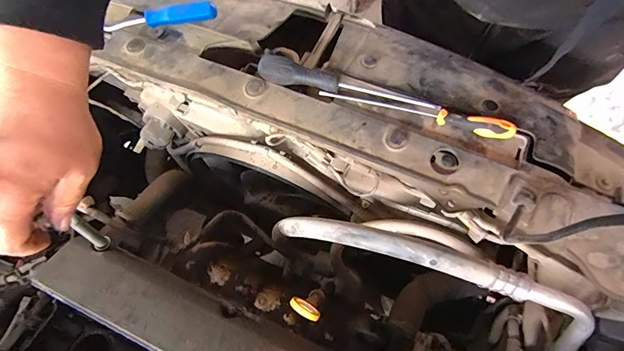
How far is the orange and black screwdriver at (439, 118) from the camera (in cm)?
44.2
